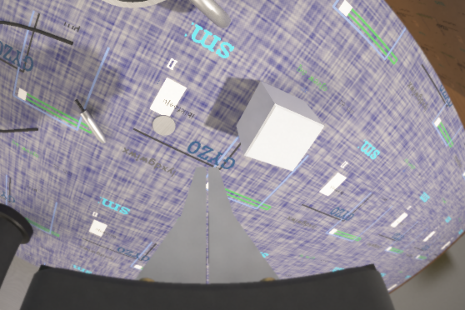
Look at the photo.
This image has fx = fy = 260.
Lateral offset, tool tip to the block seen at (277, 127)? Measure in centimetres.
right: 5.6 cm
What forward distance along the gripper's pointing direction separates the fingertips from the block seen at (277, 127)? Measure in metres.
about 0.069 m
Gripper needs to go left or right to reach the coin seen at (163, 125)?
left
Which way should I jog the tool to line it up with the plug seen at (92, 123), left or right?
left
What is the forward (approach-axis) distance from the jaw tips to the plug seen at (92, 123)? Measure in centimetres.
about 10.6 cm
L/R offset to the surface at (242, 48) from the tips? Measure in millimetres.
right: 31 mm
